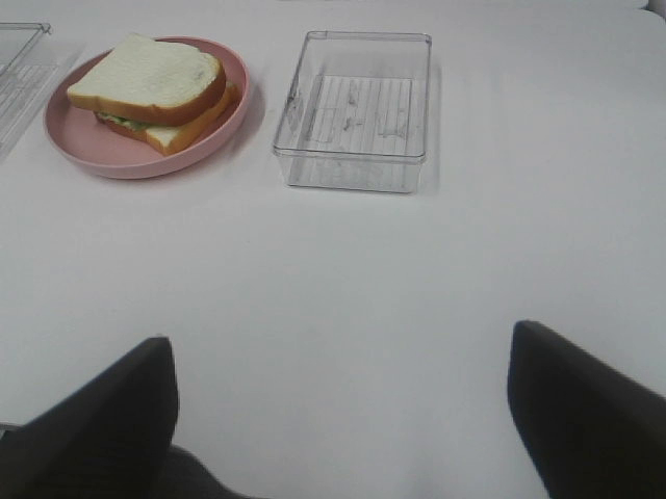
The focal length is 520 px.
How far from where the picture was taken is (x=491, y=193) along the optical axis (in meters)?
0.47

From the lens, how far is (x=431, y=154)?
50.1 cm

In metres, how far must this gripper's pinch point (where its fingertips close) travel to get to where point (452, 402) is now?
0.26

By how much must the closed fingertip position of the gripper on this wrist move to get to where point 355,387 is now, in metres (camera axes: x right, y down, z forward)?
(0.015, 0.077, 0.240)

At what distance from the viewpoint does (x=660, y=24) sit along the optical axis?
61.2 centimetres

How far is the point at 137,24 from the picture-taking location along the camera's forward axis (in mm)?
667

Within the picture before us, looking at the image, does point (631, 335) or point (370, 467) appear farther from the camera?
point (631, 335)

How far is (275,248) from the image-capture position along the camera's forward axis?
1.440ft

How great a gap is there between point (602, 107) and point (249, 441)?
457mm

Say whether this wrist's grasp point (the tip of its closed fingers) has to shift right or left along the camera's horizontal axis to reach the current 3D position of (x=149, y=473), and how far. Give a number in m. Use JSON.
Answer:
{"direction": "left", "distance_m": 0.037}

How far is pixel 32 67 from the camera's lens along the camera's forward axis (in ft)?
2.04

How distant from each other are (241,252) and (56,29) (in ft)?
1.48

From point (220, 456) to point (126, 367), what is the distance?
0.27 m

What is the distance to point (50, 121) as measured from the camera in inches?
20.26

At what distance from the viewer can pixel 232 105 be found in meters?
0.55

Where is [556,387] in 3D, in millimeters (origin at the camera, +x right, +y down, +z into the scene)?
(42, 29, 98)

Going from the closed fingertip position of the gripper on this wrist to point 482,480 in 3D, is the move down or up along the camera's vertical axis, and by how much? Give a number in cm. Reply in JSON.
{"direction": "down", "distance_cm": 12.2}

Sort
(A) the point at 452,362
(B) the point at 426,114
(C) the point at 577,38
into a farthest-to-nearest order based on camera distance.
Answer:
(C) the point at 577,38
(B) the point at 426,114
(A) the point at 452,362

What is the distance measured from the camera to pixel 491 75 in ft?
1.87

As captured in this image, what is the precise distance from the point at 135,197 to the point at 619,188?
43.5 cm

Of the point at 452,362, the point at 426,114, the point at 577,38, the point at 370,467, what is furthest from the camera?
the point at 577,38

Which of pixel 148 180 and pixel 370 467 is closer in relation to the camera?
pixel 370 467

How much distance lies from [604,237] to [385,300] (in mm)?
190

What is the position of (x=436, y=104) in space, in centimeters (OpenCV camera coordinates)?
(10.9, -13.2, 54.5)

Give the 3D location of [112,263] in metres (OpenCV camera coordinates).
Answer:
(-0.184, 0.027, 0.437)

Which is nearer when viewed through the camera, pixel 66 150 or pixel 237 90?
pixel 66 150

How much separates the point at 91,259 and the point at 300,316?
0.19 meters
